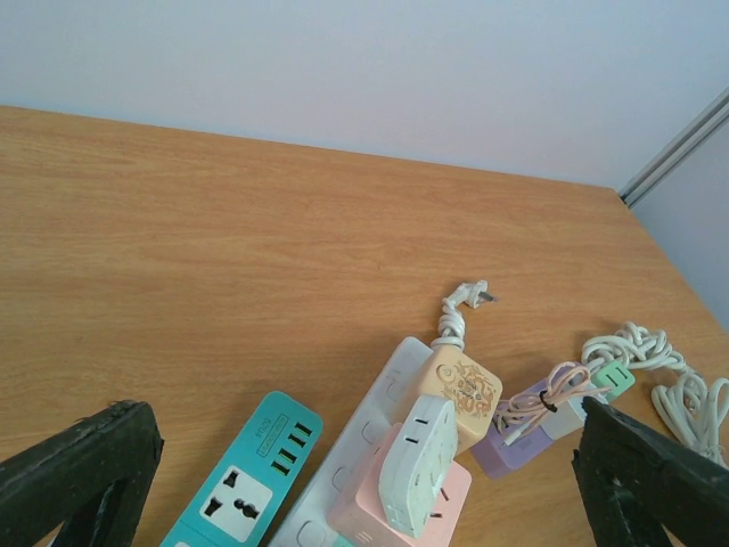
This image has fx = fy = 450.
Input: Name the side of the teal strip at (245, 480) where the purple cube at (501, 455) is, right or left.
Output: Right.
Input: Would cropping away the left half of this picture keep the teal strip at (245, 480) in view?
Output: No.
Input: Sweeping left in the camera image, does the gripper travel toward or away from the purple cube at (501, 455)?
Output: Away from.
